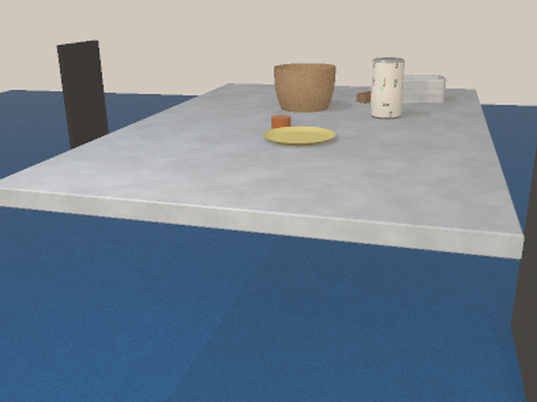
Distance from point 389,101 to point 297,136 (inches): 9.9
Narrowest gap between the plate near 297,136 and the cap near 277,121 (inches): 0.5
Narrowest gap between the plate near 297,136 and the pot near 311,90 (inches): 7.0
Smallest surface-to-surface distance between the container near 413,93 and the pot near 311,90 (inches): 6.6
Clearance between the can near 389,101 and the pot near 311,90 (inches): 3.9
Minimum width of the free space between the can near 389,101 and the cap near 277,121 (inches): 7.7
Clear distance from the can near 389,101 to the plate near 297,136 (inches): 6.9
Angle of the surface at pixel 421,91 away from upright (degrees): 0
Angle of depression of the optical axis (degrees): 20
